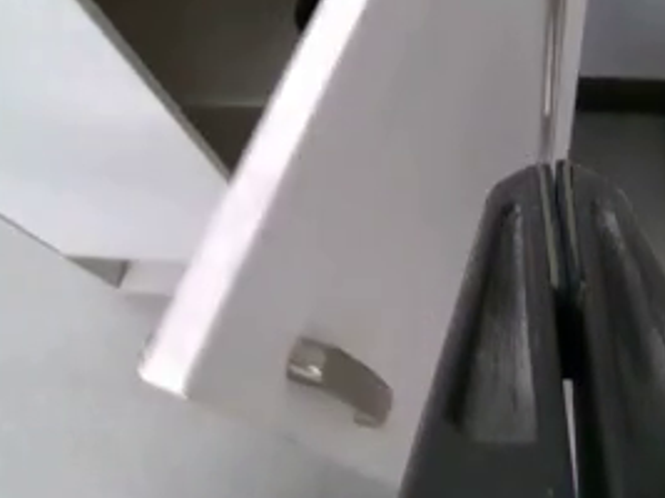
What distance is the surface at (163, 36) from the camera at (mm)? Reply in plain English.
In this image, the depth of the surface at (163, 36) is roughly 804 mm.
Please report the distance between the lens and the surface at (651, 163). [mm] Reply in plain English.
Relative to the camera, the surface at (651, 163) sits at a depth of 1116 mm.
Need depth of the surface at (83, 404) from the camera. [mm] Reply in plain English.
By my estimate, the surface at (83, 404) is 1168 mm from the camera.
what is distance between the surface at (123, 344) and the surface at (163, 36)
[mm] Reply in plain English.
The distance separating the surface at (123, 344) and the surface at (163, 36) is roughly 508 mm.
How far from the camera would you say the surface at (8, 459) is (mm)? Reply in plain English.
The surface at (8, 459) has a depth from the camera of 1174 mm.
Please report the distance between the lens and the surface at (589, 123). [mm] Reply in plain English.
The range from the camera to the surface at (589, 123) is 1152 mm.
What depth would a depth sensor at the camera report for the surface at (606, 150) (mm)? Reply in plain English.
The depth of the surface at (606, 150) is 1141 mm.
Please tell me the depth of the surface at (123, 344) as seen from the camera. [mm] Reply in plain English.
By my estimate, the surface at (123, 344) is 1175 mm from the camera.
